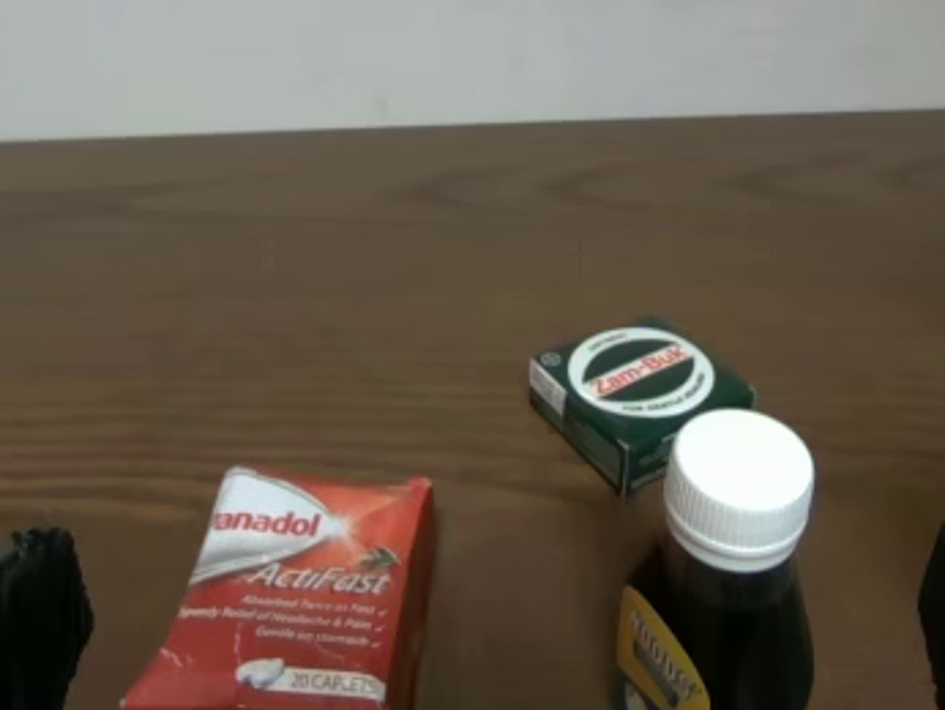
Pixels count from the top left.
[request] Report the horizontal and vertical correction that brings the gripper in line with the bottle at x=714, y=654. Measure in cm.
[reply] The lateral and vertical move bringing the gripper in line with the bottle at x=714, y=654 is 5.3 cm to the right and 9.5 cm down.
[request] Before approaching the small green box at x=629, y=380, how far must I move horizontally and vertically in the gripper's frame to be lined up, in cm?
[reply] In the gripper's frame, pointing the fingers straight at the small green box at x=629, y=380 calls for a shift of 5.7 cm to the right and 12.2 cm down.
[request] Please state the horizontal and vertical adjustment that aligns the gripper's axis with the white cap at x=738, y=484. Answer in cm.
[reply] In the gripper's own frame, pointing the fingers straight at the white cap at x=738, y=484 calls for a shift of 5.3 cm to the right and 5.0 cm down.
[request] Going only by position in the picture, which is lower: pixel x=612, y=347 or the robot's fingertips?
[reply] In the picture, the robot's fingertips appear lower than pixel x=612, y=347.
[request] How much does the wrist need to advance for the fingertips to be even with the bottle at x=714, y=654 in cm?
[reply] Projected onto the approach axis, the distance from the fingertips to the bottle at x=714, y=654 comes to 6.8 cm.
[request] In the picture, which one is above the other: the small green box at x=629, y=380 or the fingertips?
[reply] In the picture, the small green box at x=629, y=380 is above the fingertips.
